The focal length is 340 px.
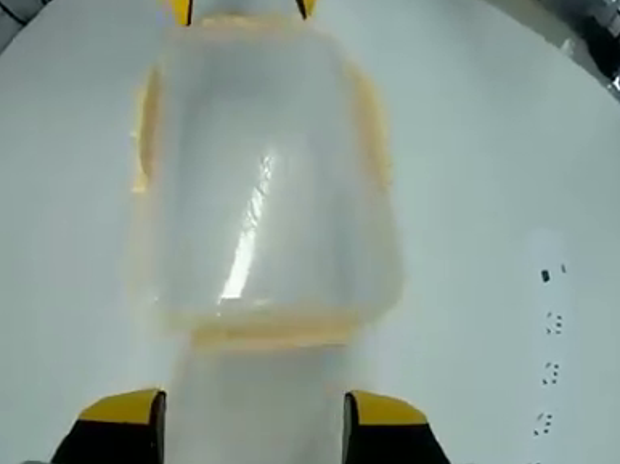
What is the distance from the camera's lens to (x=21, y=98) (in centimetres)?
20.4

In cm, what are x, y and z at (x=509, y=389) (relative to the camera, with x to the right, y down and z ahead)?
(15.6, 11.5, 20.3)

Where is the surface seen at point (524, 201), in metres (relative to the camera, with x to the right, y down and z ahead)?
(0.201, -0.027, 0.268)

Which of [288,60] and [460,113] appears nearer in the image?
[288,60]

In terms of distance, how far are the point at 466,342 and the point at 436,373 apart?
0.105 ft

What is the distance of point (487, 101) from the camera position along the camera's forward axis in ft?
1.013

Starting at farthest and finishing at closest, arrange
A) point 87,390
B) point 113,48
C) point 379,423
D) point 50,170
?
point 113,48
point 50,170
point 87,390
point 379,423

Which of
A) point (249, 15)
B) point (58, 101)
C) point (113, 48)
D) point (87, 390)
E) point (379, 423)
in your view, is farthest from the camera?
point (249, 15)

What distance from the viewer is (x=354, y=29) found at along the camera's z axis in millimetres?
304

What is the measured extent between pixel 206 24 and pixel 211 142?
147 millimetres

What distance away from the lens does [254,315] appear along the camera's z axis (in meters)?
0.187

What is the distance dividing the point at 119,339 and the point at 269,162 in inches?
5.84

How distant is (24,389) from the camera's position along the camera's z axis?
5.35 inches

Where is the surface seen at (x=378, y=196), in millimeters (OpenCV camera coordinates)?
(48, -24, 233)

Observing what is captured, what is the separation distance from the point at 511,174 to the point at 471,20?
283mm

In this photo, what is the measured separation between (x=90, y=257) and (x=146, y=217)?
0.045m

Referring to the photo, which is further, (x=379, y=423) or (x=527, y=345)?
(x=527, y=345)

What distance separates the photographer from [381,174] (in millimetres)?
240

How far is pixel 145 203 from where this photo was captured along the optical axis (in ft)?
0.645

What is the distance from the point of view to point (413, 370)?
0.195m

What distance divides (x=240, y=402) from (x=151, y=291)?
0.082 metres

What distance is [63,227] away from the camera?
0.585 feet

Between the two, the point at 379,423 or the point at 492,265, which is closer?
the point at 379,423
